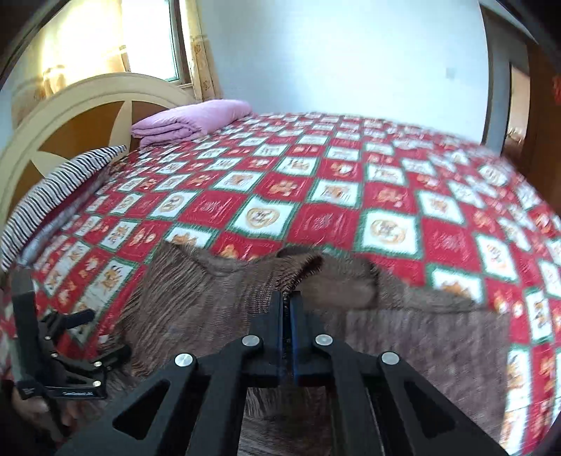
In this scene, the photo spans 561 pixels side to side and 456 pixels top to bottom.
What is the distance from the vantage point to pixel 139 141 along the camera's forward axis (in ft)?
2.93

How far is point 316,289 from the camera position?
8.46 inches

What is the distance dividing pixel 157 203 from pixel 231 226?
0.21m

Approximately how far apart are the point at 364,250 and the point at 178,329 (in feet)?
0.75

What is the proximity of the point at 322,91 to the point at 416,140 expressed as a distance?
48.98 inches

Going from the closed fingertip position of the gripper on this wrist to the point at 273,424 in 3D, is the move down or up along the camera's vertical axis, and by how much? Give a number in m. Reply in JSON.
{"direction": "down", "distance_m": 0.103}

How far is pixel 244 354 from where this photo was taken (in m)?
0.07

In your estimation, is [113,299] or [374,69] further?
[374,69]

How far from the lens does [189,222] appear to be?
32.7 cm

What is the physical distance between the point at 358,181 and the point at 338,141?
0.26 metres

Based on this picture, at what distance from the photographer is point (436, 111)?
120.6 cm

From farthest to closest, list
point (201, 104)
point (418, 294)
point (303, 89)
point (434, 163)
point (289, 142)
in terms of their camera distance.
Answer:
point (303, 89)
point (201, 104)
point (289, 142)
point (434, 163)
point (418, 294)

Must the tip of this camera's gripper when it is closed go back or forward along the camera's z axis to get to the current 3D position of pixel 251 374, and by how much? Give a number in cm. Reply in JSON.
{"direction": "back", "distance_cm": 6.5}

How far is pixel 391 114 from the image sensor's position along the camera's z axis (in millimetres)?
1390

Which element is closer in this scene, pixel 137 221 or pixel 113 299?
pixel 113 299

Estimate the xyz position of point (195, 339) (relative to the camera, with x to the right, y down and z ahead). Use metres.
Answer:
(-0.083, 0.092, 0.178)

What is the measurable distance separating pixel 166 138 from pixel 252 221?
0.82 metres

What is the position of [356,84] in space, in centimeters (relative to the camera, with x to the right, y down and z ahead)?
(59.0, -127.7, 132.3)

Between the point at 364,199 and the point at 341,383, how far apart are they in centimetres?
32.4

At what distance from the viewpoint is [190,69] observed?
1075mm

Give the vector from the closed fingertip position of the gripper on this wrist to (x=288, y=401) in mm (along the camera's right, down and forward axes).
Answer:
(3, 83, 0)

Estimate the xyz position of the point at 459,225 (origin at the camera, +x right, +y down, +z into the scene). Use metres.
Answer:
(0.276, -0.026, 0.253)

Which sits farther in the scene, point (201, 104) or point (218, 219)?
point (201, 104)

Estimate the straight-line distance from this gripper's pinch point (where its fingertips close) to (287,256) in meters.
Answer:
0.11

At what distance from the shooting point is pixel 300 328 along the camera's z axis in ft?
0.28

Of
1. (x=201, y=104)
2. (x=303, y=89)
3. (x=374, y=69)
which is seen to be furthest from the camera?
(x=303, y=89)

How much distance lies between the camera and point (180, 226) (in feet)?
1.06
